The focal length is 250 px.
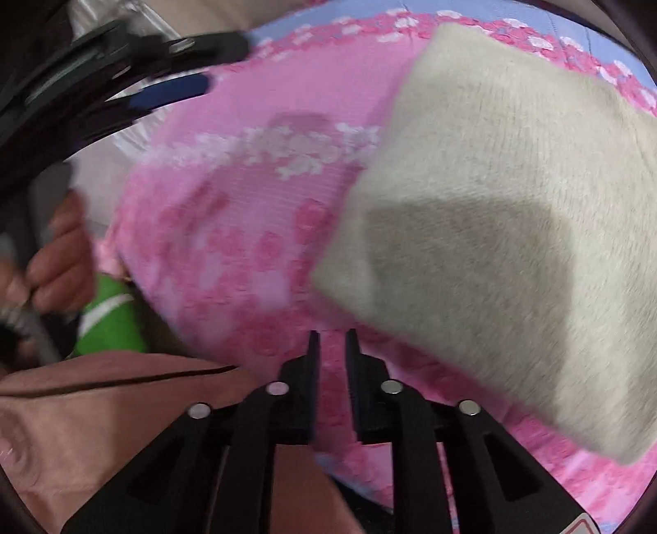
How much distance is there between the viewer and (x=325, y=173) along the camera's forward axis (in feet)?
0.70

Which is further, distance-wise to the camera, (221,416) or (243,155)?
(243,155)

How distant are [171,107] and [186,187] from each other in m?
0.50

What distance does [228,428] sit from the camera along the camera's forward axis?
0.06m

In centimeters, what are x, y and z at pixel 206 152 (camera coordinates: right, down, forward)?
(-19.3, -19.3, 33.0)

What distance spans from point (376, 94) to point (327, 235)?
0.527 ft

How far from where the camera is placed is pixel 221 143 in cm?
31.2

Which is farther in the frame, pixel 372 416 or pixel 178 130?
pixel 178 130

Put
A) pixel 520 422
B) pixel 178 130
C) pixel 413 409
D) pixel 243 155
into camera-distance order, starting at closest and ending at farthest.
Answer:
pixel 413 409
pixel 520 422
pixel 243 155
pixel 178 130

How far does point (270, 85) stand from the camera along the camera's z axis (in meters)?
0.30

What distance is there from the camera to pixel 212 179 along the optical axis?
0.969 feet

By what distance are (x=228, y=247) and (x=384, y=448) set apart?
238mm

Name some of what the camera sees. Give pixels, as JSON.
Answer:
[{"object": "cloth", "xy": [513, 197]}]

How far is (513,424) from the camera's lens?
115mm

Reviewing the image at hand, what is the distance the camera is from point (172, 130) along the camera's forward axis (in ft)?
1.48

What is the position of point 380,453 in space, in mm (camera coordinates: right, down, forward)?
(38, 133, 153)

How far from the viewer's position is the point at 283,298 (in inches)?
8.21

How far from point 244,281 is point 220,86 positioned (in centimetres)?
45.7
